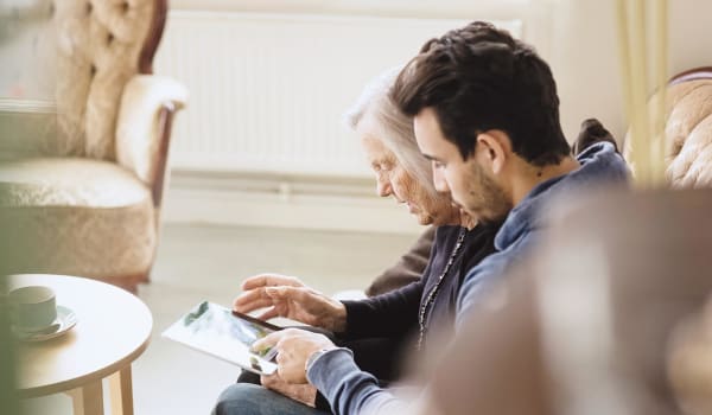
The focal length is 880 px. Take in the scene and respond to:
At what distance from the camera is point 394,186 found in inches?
62.0

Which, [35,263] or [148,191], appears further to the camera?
[148,191]

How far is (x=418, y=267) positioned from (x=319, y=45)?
54.3 inches

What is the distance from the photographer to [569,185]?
1.10m

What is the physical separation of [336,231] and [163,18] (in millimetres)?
1055

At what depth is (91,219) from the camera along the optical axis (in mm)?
2557

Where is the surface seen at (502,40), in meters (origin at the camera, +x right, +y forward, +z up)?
(0.21, 1.24, 0.24)

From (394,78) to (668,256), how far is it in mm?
1171

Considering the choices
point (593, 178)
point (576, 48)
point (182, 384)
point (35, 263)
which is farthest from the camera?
point (576, 48)

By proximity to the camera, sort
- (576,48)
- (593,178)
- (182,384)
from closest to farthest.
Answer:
(593,178) → (182,384) → (576,48)

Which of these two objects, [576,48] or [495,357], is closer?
[495,357]

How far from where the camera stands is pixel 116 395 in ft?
5.74

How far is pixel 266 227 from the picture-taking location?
136 inches

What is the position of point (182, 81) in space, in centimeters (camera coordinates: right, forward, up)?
(-64, 323, 47)

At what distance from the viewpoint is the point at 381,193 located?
163 centimetres

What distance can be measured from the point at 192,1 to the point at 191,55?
230mm

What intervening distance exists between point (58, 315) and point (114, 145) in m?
1.31

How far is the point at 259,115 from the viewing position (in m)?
3.22

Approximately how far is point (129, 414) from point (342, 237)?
1673mm

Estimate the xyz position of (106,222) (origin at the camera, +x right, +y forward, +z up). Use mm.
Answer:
(-732, 2568, -43)

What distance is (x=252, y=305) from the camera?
1682mm

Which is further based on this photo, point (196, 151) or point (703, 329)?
point (196, 151)

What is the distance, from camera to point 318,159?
10.7 feet
